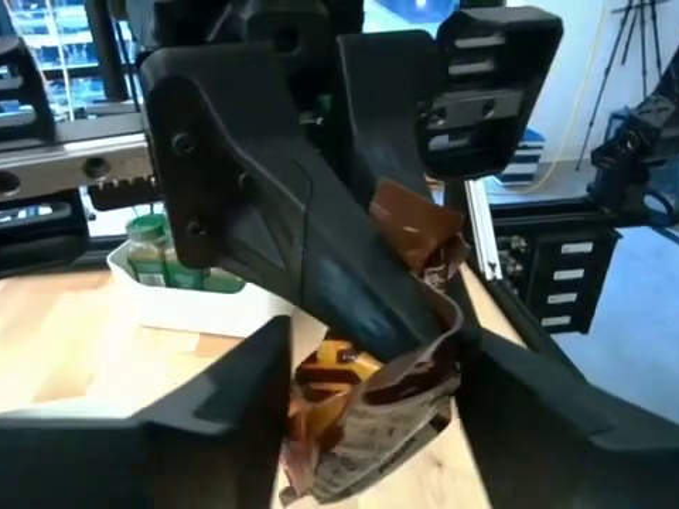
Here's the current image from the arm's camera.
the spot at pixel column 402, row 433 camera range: 86mm
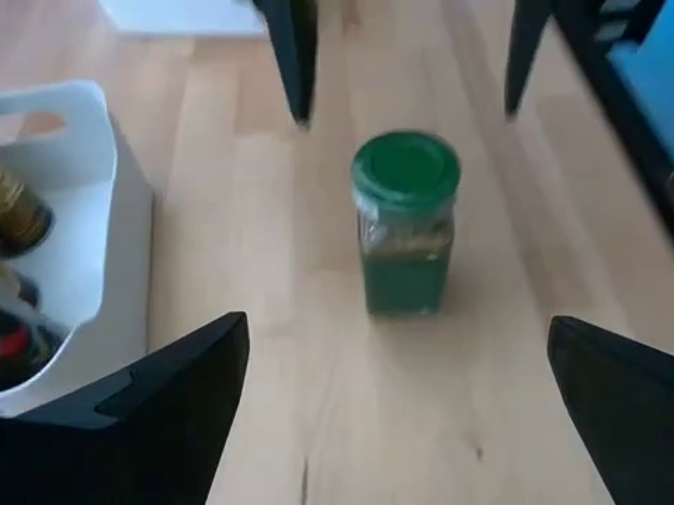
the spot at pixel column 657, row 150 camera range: 304mm
